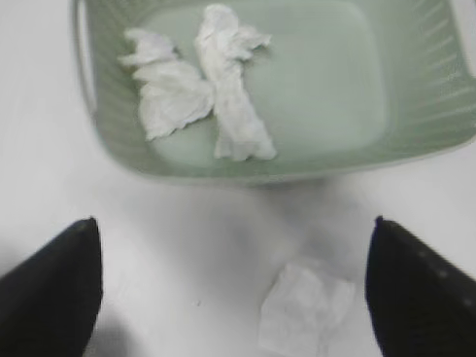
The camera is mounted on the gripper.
Across and up/down, how far is the paper @ (225, 43) from where the TCP is pointing?
Answer:
1mm to the left and 4mm up.
how far do I still have to push forward to be even with the basket @ (363, 84)
(A) 135mm
(B) 248mm
Answer:
B
Looking at the image, does the basket @ (363, 84) sit to the right of the end effector?
(A) Yes
(B) No
Answer:
A
Looking down the gripper's axis, how far ahead of the tips is the paper @ (225, 43)?
(A) 249mm
(B) 46mm
(C) 81mm
(D) 142mm
Answer:
A
